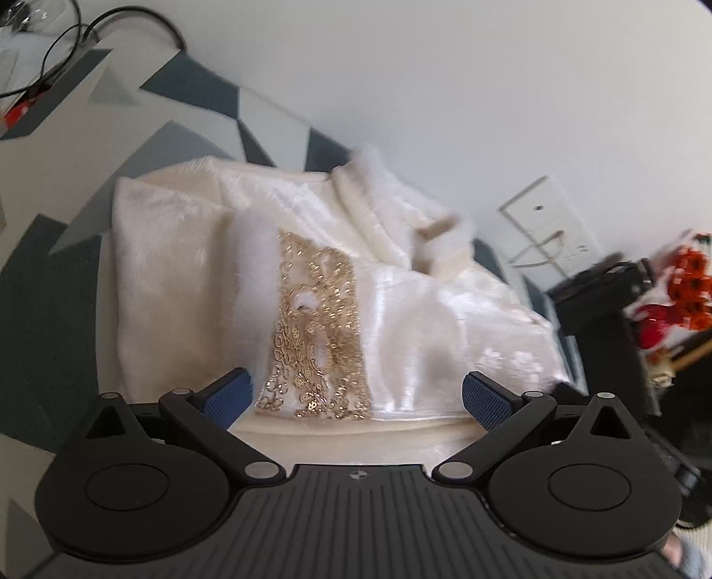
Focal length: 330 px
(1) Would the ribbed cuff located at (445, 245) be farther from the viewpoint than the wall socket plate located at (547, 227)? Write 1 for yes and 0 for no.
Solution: 0
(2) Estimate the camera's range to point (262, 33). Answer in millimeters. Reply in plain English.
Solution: Point (262, 33) sits 250 mm from the camera.
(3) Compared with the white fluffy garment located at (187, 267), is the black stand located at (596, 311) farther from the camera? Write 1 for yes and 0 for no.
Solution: 1
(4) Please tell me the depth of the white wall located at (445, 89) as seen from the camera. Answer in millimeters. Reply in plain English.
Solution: The range from the camera to the white wall located at (445, 89) is 310 mm.
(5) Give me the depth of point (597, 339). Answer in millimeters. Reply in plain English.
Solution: Along the camera's viewing axis, point (597, 339) is 619 mm out.
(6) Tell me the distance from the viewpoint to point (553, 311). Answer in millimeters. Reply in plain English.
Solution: In camera coordinates, point (553, 311) has a depth of 618 mm.
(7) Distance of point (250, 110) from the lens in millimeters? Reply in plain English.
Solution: In camera coordinates, point (250, 110) has a depth of 286 mm.
